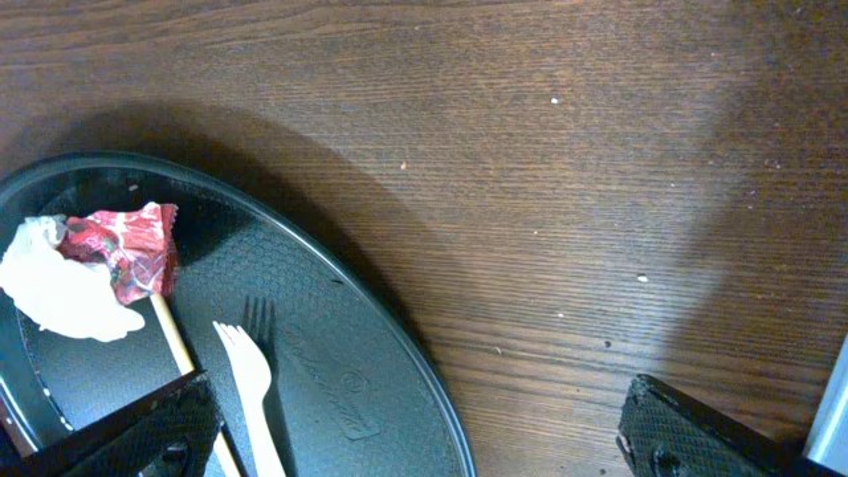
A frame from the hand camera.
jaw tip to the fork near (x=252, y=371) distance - 19.2 cm.
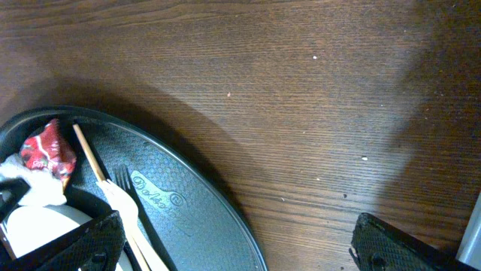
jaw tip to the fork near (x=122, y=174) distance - 19.0 cm.
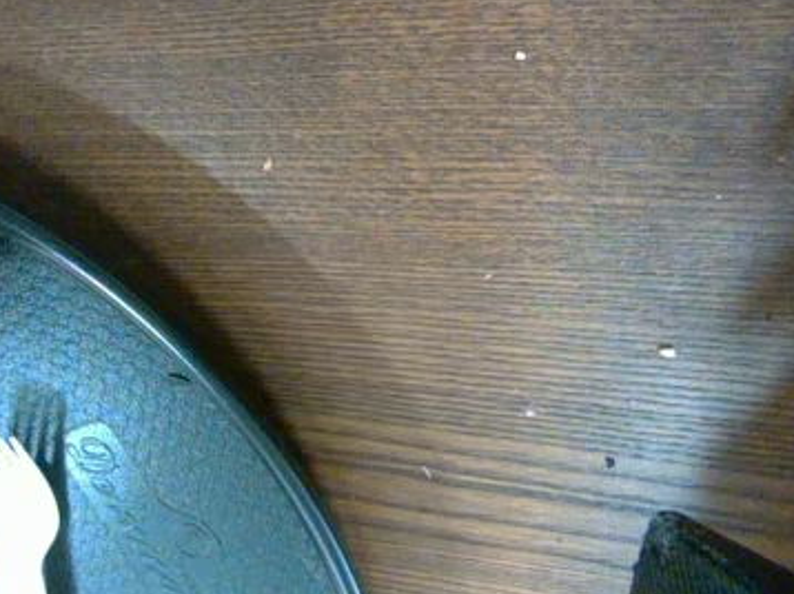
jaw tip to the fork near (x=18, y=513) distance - 19.2 cm.
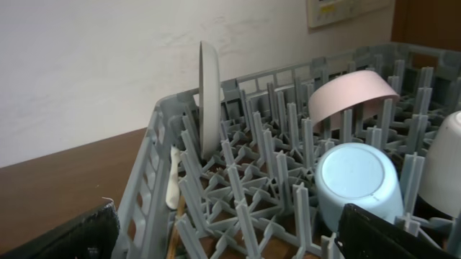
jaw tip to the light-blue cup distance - 13.1 cm.
